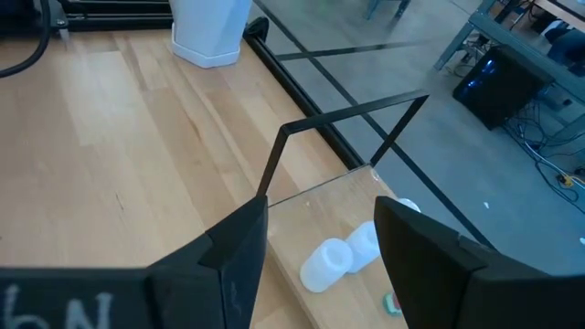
* **width of the bottle at [325, 266] (cm):** 3
* **the bottle at [325, 266] distance to camera (cm):** 26
